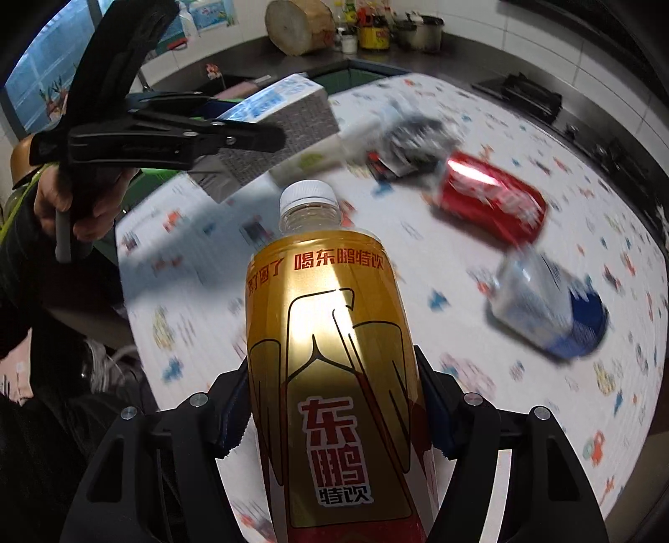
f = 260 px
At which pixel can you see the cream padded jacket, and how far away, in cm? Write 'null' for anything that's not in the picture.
null
Find the gold drink bottle and give the pixel. Write 'null' for anything that's not in the picture.
(x=330, y=355)
